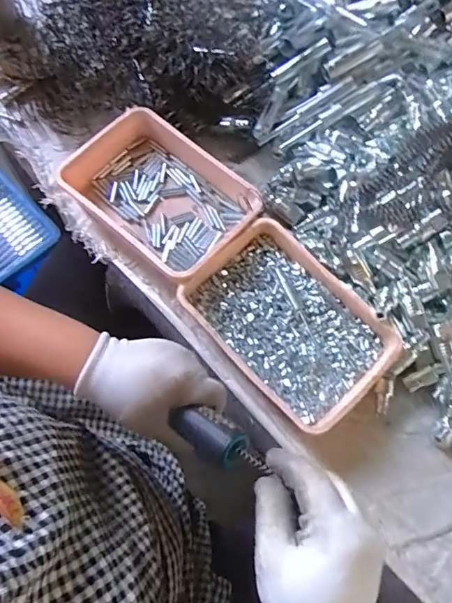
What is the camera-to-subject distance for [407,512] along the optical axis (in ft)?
1.48

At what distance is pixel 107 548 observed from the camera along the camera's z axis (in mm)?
326

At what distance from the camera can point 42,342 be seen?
422 millimetres

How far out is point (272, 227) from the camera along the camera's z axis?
1.656ft

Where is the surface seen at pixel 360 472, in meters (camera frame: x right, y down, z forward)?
(0.132, 0.168, 0.463)

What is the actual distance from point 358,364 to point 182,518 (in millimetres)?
275

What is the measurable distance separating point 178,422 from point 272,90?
0.41 metres

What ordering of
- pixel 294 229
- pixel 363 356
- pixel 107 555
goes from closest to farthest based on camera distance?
pixel 107 555 < pixel 363 356 < pixel 294 229

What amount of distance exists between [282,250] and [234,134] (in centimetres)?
17.1

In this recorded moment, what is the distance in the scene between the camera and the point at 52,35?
1.955 ft

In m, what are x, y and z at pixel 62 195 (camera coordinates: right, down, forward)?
(-0.189, -0.122, 0.545)

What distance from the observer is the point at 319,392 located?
468 mm

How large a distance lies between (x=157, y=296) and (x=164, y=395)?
0.15 meters

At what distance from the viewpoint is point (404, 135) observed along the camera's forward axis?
1.664ft

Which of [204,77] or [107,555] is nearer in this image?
[107,555]

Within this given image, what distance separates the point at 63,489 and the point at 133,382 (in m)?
0.10

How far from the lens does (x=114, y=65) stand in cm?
55.6

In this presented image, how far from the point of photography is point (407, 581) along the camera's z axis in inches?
16.95

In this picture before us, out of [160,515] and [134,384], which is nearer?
[134,384]

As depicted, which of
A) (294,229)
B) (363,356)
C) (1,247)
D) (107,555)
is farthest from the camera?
(1,247)

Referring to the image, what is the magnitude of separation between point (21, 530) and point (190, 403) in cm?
16.0

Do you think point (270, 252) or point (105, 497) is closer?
point (105, 497)

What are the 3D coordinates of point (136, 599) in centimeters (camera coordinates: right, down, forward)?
(-5.9, 19.6, 31.0)
